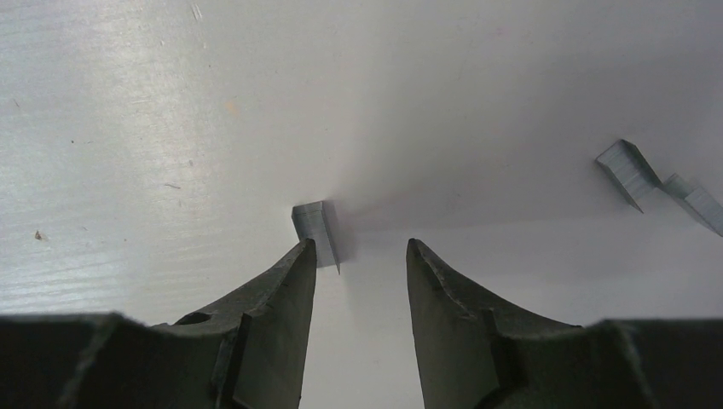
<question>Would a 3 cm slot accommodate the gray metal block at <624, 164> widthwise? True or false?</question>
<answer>True.</answer>
